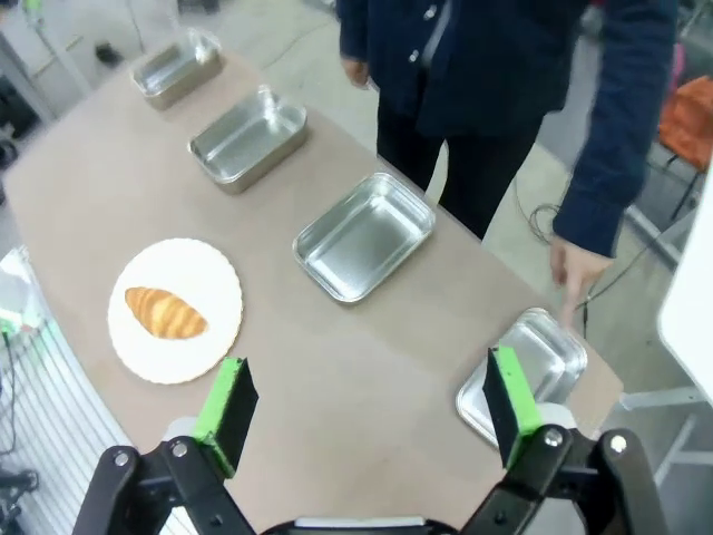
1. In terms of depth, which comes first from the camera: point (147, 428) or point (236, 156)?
Of point (236, 156) and point (147, 428), the one nearer the lens is point (147, 428).
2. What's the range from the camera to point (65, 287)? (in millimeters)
The distance from the camera to point (65, 287) is 573 mm.
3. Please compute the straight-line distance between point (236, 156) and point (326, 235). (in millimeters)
The straight-line distance between point (236, 156) and point (326, 235) is 222 mm.
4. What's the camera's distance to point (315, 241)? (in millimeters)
Relative to the camera, point (315, 241) sits at a depth of 578 mm.
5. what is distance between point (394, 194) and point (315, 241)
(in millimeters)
The 3D distance between point (394, 194) and point (315, 241) comes to 135 mm.
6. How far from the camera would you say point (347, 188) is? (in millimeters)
The distance between the lens and point (347, 188) is 630 mm.
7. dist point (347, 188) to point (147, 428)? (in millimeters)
Going straight from point (347, 188) to point (147, 428) covers 480 mm.
